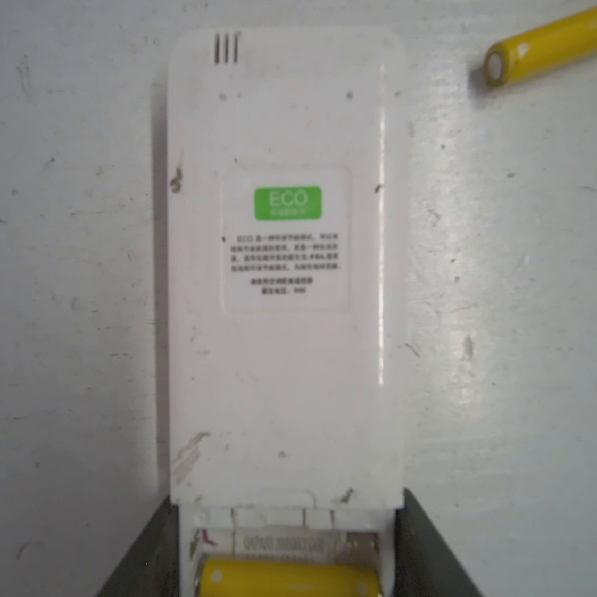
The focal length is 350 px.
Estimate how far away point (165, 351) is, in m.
0.098
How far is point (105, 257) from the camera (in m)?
0.098
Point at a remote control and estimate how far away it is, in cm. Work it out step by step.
Position in the image: (283, 346)
Endpoints: (168, 312), (403, 312)
Span in the image = 403 − 168 = 235 px
True span ≈ 5.3 cm
Depth = focal length × true span / span in the image = 350 × 5.3 / 235 = 7.9 cm
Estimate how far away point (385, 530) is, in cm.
8.2
